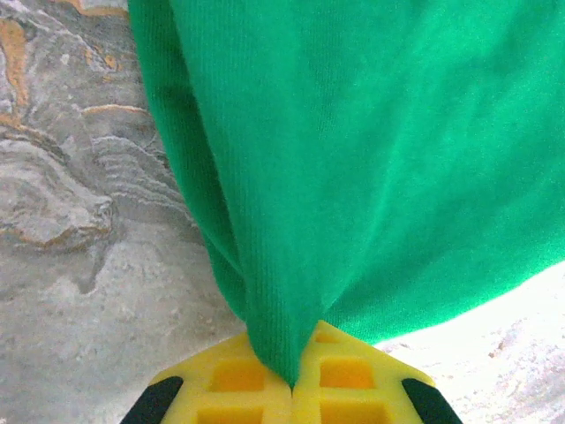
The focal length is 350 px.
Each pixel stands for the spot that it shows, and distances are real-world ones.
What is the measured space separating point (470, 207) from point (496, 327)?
80 mm

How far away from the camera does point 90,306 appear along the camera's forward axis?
0.274 ft

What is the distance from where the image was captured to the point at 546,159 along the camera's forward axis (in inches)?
5.53

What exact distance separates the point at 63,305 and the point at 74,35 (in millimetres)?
61

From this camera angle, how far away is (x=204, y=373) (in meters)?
0.065

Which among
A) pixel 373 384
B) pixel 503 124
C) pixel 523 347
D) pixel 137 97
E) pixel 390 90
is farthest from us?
pixel 523 347

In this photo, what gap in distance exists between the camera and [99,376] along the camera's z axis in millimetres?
86

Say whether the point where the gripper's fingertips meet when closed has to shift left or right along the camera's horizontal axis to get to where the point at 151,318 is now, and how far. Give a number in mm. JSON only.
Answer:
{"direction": "left", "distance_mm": 37}

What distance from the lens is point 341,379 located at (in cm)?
7.2

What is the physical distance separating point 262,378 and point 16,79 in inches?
3.19

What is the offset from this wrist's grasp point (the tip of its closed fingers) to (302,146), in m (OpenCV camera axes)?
(0.003, -0.053, 0.003)

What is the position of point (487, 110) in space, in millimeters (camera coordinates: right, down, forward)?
(74, -37, 126)

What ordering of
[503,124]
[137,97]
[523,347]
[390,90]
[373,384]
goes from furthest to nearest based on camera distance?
[523,347] → [503,124] → [390,90] → [137,97] → [373,384]

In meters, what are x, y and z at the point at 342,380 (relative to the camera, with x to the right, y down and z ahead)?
(0.012, 0.035, 0.072)

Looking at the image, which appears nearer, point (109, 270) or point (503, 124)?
point (109, 270)

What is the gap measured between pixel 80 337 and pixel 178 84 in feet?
0.215

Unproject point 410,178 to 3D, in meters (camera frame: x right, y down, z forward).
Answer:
(0.043, -0.012, 0.120)

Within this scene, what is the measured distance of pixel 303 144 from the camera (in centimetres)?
9.7

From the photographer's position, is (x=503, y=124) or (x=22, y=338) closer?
(x=22, y=338)

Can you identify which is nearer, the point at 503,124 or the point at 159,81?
the point at 159,81

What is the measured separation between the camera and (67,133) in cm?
7.7

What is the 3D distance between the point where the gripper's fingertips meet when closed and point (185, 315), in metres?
0.030

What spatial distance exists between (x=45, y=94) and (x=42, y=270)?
0.129 feet

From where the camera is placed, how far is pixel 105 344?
3.39 inches

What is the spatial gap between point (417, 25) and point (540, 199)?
89mm

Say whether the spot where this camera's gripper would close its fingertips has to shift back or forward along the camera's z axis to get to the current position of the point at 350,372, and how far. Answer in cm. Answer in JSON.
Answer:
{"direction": "back", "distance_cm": 2.2}

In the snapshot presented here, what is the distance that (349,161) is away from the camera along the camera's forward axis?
105 millimetres
